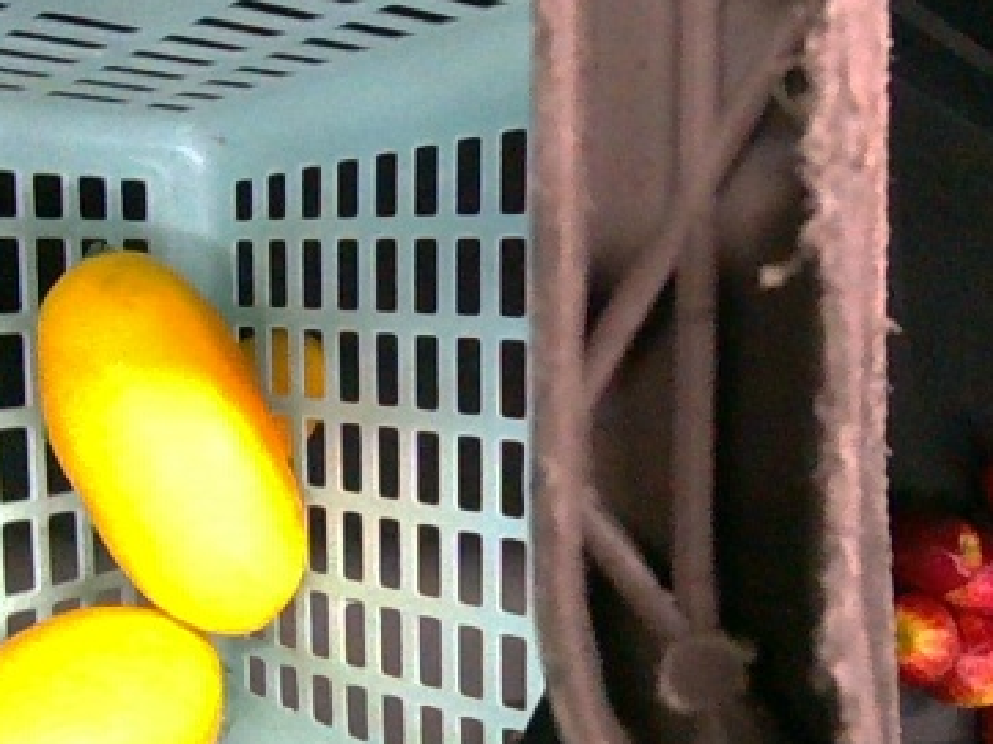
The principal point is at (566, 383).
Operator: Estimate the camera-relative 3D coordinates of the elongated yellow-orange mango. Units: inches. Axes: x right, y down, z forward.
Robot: [-4.1, 0.6, 11.3]
